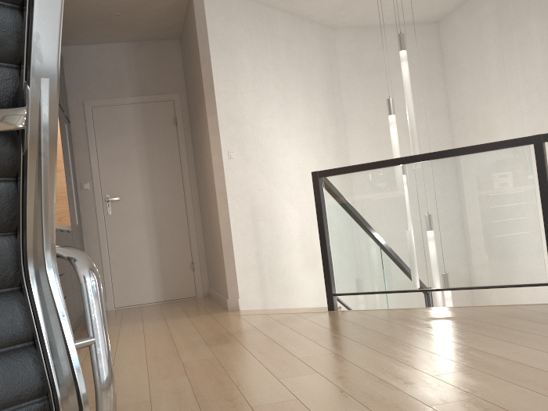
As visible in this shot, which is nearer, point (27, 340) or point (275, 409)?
point (27, 340)

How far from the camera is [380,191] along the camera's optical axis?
4.72m

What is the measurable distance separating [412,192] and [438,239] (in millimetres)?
356

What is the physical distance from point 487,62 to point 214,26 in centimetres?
283

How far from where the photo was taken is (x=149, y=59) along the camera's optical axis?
7.17m

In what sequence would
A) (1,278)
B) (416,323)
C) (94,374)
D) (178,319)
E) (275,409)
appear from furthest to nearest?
(178,319) → (416,323) → (275,409) → (94,374) → (1,278)

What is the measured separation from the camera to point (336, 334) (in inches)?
154

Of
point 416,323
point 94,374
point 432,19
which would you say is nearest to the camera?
point 94,374

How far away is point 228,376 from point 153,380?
385 millimetres

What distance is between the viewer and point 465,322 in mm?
3804

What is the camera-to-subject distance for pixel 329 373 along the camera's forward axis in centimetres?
297

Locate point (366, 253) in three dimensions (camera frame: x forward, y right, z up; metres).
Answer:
(4.79, 0.64, -0.33)

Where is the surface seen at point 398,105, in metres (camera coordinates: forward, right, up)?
(7.68, 1.37, 1.11)

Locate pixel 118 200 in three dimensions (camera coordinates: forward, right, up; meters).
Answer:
(7.04, -1.58, 0.05)

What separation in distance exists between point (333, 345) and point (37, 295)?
2986mm

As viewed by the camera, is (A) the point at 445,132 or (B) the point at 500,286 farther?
(A) the point at 445,132

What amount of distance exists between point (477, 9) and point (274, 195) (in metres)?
2.85

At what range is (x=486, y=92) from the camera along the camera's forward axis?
22.9 ft

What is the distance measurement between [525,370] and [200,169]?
4.49m

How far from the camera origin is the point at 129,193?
7062 millimetres

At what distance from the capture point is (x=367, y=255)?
479 centimetres

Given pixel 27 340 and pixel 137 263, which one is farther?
pixel 137 263

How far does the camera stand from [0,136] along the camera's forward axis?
70cm
